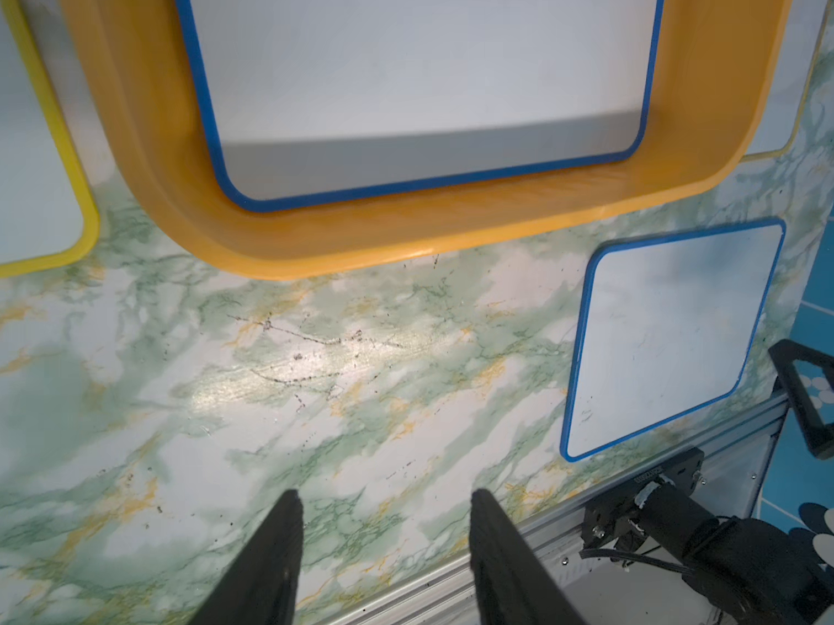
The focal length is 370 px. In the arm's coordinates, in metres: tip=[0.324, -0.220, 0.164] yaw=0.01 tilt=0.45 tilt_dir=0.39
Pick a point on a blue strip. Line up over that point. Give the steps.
Blue strip: pixel (330, 197)
Spot straight below the gripper: (278, 318)
Error right in the picture ≈ 0.031 m
Error up in the picture ≈ 0.067 m
Picture right, in the arm's axes = (cos(yaw), sin(yaw)) = (cos(0.01), sin(0.01)) = (1.000, 0.010)
Picture up, in the arm's axes = (-sin(yaw), cos(yaw)) = (-0.010, 1.000)
Move = error right · picture right + error up · picture up = 0.031 · (1.000, 0.010) + 0.067 · (-0.010, 1.000) = (0.030, 0.067) m
New position = tip + move = (0.324, -0.220) + (0.030, 0.067) = (0.354, -0.153) m
Distance to move = √(0.030² + 0.067²) = 0.073 m
Lined up before moving (within 0.02 m)? 0.073 ≥ 0.02, so no
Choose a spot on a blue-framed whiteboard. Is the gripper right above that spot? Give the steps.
Blue-framed whiteboard: pixel (378, 91)
Spot straight below the gripper: (278, 318)
Error right in the picture ≈ 0.059 m
Error up in the picture ≈ 0.117 m
Picture right, in the arm's axes = (cos(yaw), sin(yaw)) = (cos(0.01), sin(0.01)) = (1.000, 0.010)
Picture up, in the arm's axes = (-sin(yaw), cos(yaw)) = (-0.010, 1.000)
Move = error right · picture right + error up · picture up = 0.059 · (1.000, 0.010) + 0.117 · (-0.010, 1.000) = (0.058, 0.118) m
New position = tip + move = (0.324, -0.220) + (0.058, 0.118) = (0.382, -0.102) m
Distance to move = √(0.058² + 0.118²) = 0.131 m
Lined up (within 0.02 m)? 0.131 ≥ 0.02, so no
